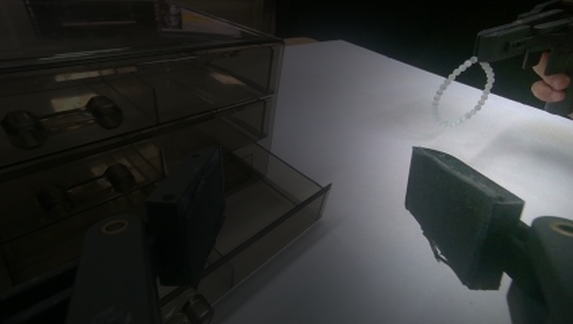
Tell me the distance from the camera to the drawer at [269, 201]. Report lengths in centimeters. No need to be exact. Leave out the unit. 21
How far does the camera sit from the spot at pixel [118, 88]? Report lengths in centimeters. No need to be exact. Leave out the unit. 12
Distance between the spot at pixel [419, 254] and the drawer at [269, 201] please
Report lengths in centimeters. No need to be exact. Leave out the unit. 11
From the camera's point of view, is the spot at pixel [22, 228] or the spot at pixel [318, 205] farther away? spot at pixel [318, 205]
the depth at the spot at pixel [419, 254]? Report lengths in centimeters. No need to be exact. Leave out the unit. 19
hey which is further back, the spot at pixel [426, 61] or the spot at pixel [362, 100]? spot at pixel [426, 61]
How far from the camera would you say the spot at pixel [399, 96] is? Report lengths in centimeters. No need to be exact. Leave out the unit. 43
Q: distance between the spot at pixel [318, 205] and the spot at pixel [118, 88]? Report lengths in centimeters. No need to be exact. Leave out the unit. 12
